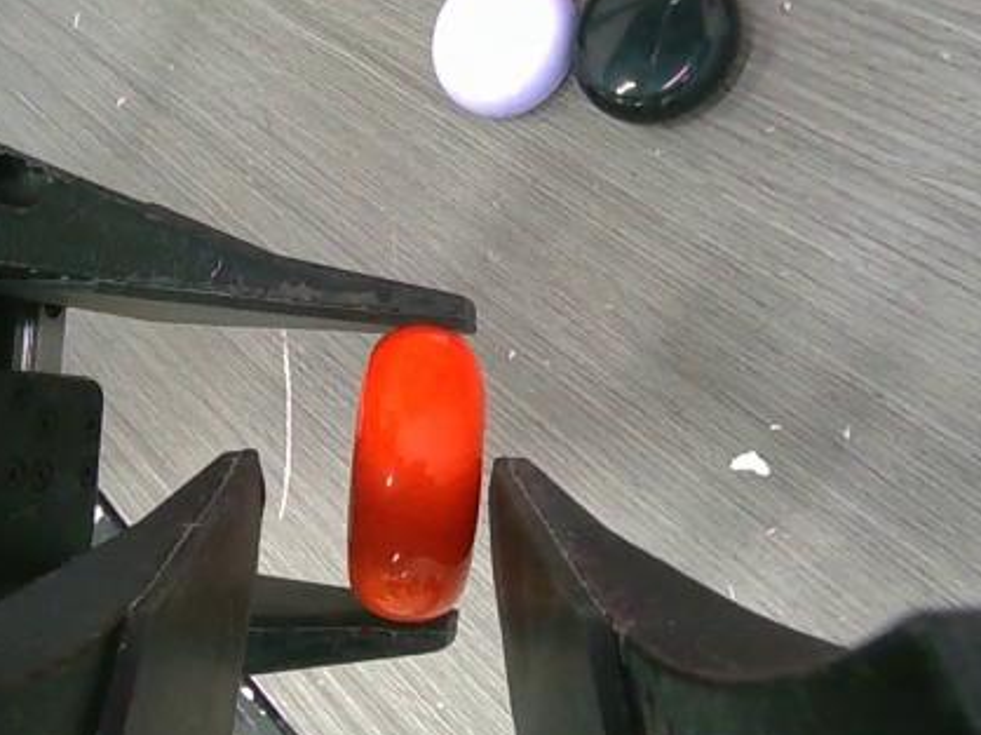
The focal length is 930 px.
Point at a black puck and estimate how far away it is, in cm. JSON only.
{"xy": [660, 34], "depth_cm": 26.0}
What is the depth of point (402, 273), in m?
0.332
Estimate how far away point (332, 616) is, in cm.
15.2
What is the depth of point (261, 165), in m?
0.371
